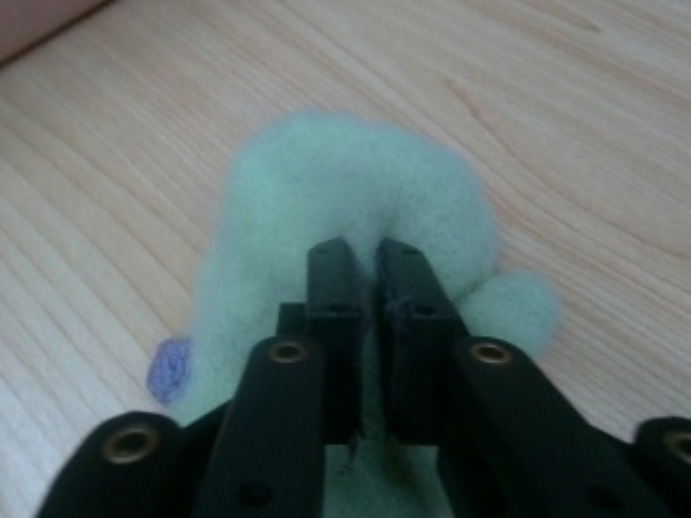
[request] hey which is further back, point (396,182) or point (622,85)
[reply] point (622,85)
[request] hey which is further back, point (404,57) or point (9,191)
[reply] point (404,57)
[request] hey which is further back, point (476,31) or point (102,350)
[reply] point (476,31)
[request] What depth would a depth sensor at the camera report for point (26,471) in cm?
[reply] 9.7
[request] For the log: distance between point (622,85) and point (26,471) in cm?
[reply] 20.2
